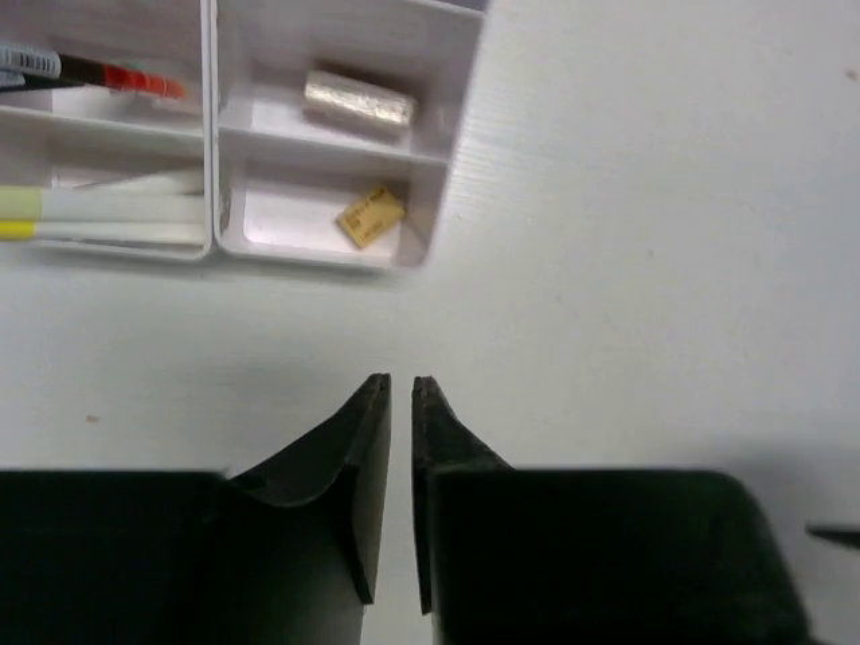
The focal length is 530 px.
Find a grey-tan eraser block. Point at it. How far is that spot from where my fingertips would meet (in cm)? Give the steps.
Where the fingertips would meet: at (400, 387), depth ≈ 14.9 cm
Grey-tan eraser block: at (356, 98), depth ≈ 26.2 cm
Ahead = object depth − fingertip depth = 26.2 − 14.9 = 11.3 cm
Right of the fingertips ≈ -2.6 cm
Down from the fingertips ≈ -13.1 cm
Total distance = √(ahead² + right² + down²) = √(11.3² + (-2.6)² + (-13.1)²) = 17.5 cm
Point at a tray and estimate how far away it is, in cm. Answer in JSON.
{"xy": [454, 128], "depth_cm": 21.8}
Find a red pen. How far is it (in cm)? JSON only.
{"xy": [114, 77], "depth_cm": 22.0}
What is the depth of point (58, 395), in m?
0.287
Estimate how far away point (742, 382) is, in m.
0.378
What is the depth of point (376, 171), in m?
0.269
